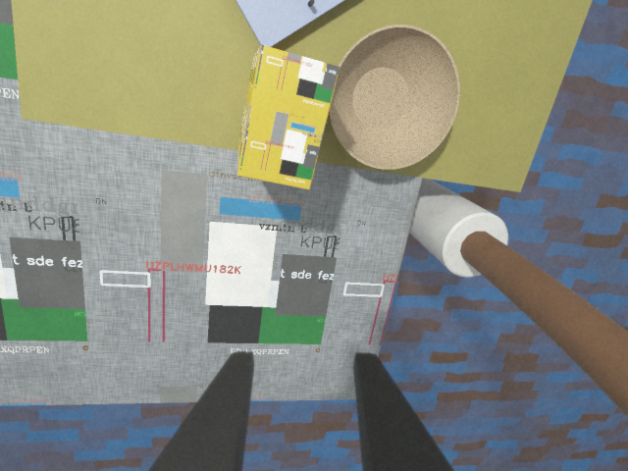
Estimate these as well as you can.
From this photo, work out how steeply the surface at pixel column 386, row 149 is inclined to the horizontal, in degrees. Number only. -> 51
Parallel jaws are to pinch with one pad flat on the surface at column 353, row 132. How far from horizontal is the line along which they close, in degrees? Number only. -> 42
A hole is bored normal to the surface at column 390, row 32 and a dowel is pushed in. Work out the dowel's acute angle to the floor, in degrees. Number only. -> 25
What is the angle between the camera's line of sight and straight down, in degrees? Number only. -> 24
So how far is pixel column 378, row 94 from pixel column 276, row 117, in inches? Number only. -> 8
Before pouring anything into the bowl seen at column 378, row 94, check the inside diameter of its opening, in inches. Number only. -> 5
